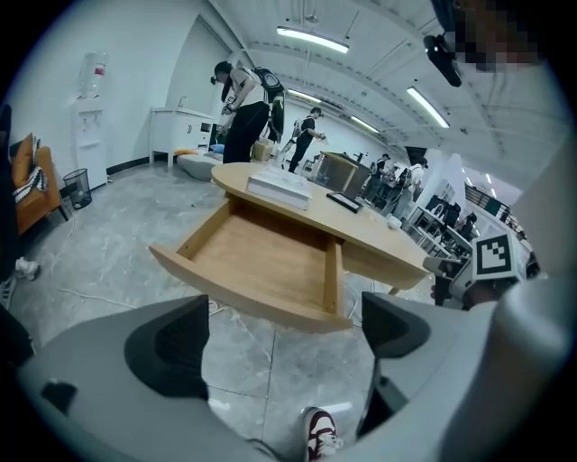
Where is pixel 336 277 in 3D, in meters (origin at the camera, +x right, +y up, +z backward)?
(0.104, -0.100, -0.274)

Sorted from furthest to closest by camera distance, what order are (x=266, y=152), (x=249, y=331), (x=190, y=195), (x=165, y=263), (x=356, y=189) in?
(x=266, y=152), (x=356, y=189), (x=190, y=195), (x=249, y=331), (x=165, y=263)

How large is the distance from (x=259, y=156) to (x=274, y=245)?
3775 millimetres

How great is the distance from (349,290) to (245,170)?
85.5 centimetres

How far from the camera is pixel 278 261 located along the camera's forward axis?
0.34 meters

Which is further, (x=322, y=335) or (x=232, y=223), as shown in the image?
(x=322, y=335)

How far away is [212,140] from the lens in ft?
6.82

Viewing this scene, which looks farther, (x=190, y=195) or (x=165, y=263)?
(x=190, y=195)

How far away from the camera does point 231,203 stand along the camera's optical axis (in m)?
0.36

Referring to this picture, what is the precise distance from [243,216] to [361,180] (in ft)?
5.40

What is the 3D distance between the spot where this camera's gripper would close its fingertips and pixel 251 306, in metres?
0.14

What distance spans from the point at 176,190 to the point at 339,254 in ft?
4.56

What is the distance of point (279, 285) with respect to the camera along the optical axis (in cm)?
29.0

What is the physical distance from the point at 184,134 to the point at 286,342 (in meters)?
2.41

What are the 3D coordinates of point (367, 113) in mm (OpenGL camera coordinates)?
(2529, 3749, -3156)

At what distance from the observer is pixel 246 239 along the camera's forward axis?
35.3 centimetres

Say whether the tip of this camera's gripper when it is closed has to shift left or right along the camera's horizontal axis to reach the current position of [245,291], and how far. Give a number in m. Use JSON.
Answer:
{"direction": "left", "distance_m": 0.070}

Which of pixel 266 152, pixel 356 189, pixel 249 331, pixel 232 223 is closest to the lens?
pixel 232 223

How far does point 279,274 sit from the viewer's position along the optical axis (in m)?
0.31

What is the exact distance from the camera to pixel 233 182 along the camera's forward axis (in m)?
0.35

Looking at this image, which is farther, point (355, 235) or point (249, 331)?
point (249, 331)

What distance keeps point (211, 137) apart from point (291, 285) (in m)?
2.89

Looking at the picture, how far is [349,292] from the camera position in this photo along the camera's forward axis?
2.454 feet

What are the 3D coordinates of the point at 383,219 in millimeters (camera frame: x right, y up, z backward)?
(521, 60, -652)

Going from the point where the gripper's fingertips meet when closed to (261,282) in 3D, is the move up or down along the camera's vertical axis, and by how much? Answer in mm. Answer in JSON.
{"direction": "down", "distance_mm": 60}

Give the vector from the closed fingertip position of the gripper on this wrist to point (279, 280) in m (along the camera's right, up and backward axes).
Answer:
(-0.028, -0.059, -0.189)

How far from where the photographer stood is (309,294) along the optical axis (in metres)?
0.29
